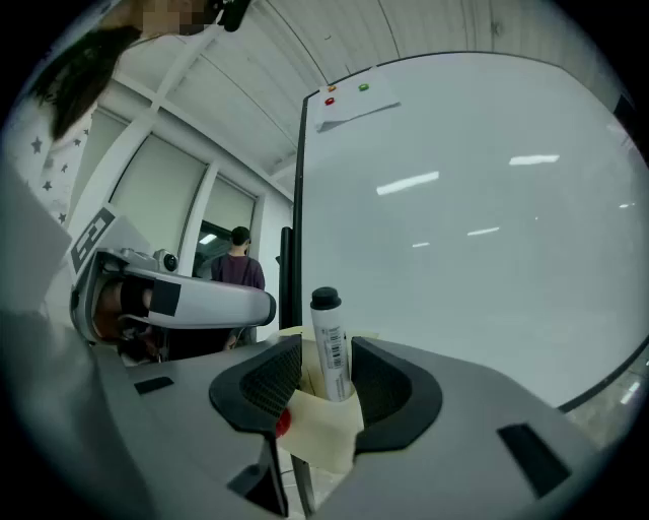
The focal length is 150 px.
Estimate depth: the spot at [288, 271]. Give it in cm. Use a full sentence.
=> Relative to the camera, the spot at [288, 271] sits at a depth of 24.1 centimeters.
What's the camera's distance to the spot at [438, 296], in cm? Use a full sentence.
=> The range from the camera to the spot at [438, 296] is 13.9 centimeters.
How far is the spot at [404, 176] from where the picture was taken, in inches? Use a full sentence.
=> The spot at [404, 176] appears at a camera distance of 7.2 inches.
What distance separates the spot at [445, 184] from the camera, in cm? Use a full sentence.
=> The spot at [445, 184] has a depth from the camera of 15.3 centimeters.
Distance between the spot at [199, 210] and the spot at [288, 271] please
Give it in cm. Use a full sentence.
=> The distance of the spot at [199, 210] from the spot at [288, 271] is about 152.3 centimeters.
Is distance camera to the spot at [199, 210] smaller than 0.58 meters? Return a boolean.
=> false
